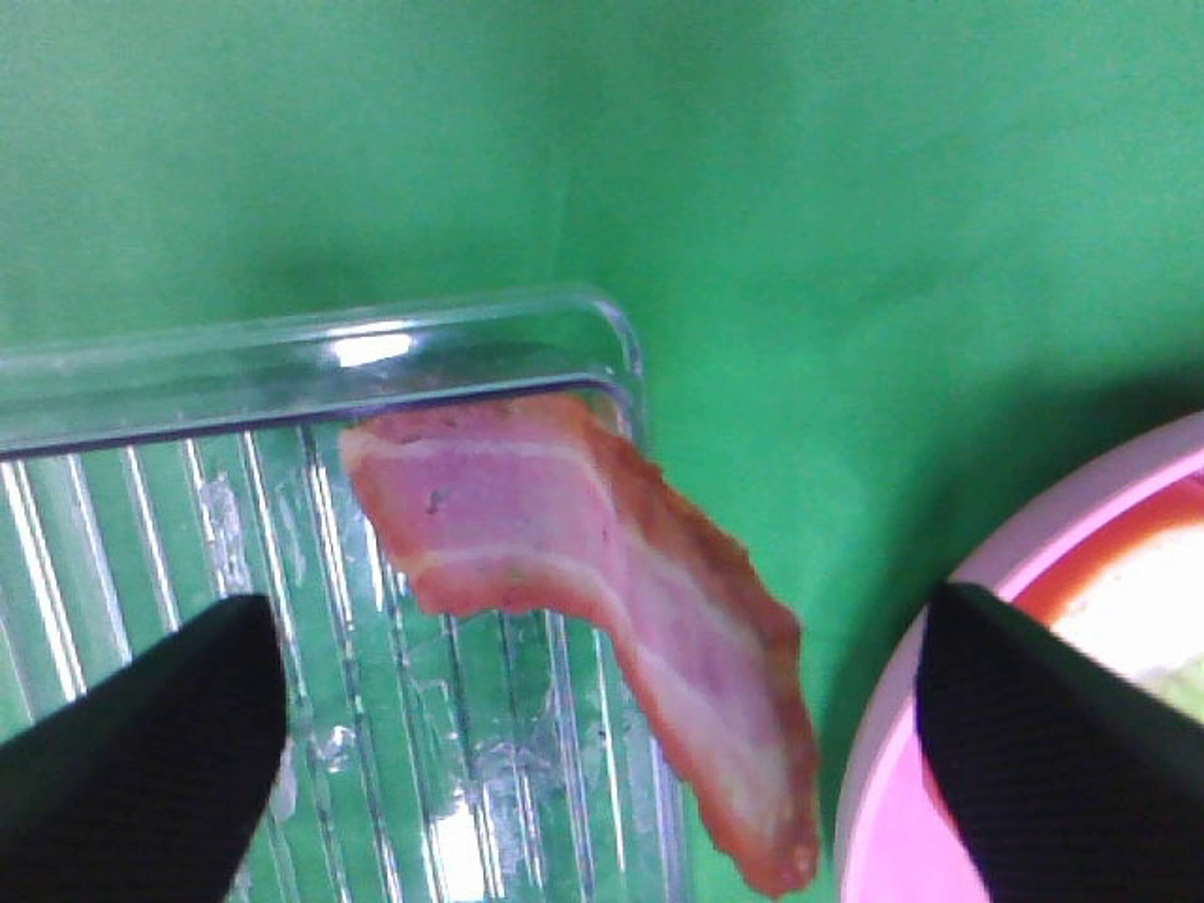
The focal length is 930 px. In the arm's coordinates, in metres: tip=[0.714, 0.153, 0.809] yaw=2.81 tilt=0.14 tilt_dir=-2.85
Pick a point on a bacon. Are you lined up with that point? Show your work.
Bacon: pixel (512, 506)
Spot straight below the gripper: (555, 479)
Offset right in the image ≈ -0.008 m
Offset up in the image ≈ -0.007 m
Image right, in the arm's axes = (cos(yaw), sin(yaw)) = (cos(2.81), sin(2.81)) = (-0.946, 0.326)
Image up, in the arm's axes = (-sin(yaw), cos(yaw)) = (-0.326, -0.946)
Move = offset right × image right + offset up × image up = -0.008 × (-0.946, 0.326) + (-0.007) × (-0.326, -0.946) = (0.010, 0.004) m
Target = tip + move = (0.714, 0.153) + (0.010, 0.004) = (0.724, 0.157) m
Length of the move = √(0.010² + 0.004²) = 0.011 m
Lined up (within 0.02 m)? 0.011 < 0.02, so yes
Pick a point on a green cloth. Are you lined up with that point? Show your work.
Green cloth: pixel (892, 234)
Spot straight below the gripper: (555, 479)
Offset right in the image ≈ 0.069 m
Offset up in the image ≈ 0.047 m
Image right, in the arm's axes = (cos(yaw), sin(yaw)) = (cos(2.81), sin(2.81)) = (-0.946, 0.326)
Image up, in the arm's axes = (-sin(yaw), cos(yaw)) = (-0.326, -0.946)
Move = offset right × image right + offset up × image up = 0.069 × (-0.946, 0.326) + 0.047 × (-0.326, -0.946) = (-0.081, -0.022) m
Target = tip + move = (0.714, 0.153) + (-0.081, -0.022) = (0.633, 0.131) m
Length of the move = √((-0.081)² + (-0.022)²) = 0.084 m
Lined up (within 0.02 m)? 0.084 ≥ 0.02, so no
